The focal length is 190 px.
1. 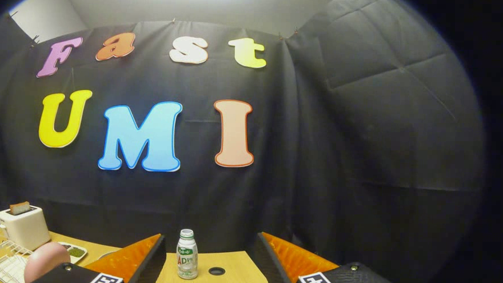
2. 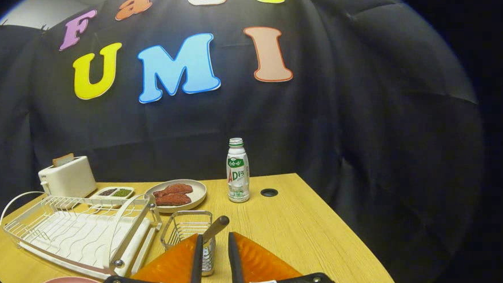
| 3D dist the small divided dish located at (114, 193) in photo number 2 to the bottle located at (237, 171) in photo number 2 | 0.448 metres |
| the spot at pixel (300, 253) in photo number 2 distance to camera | 0.266 metres |
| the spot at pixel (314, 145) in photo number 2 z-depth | 0.750 metres |
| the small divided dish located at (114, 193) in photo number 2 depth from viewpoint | 0.495 metres |
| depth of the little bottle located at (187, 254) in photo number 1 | 0.372 metres |
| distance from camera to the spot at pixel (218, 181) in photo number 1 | 0.659 metres |
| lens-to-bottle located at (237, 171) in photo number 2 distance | 0.469 metres |
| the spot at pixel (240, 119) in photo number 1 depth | 0.739 metres |
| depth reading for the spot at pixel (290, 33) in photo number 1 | 1.019 metres |
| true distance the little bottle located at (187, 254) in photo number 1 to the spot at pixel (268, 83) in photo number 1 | 0.833 metres |
